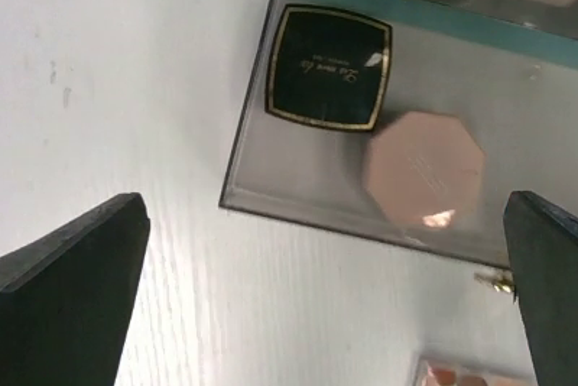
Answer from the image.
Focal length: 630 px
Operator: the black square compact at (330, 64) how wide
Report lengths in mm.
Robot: 65
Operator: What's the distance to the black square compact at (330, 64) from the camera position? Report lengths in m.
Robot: 0.341
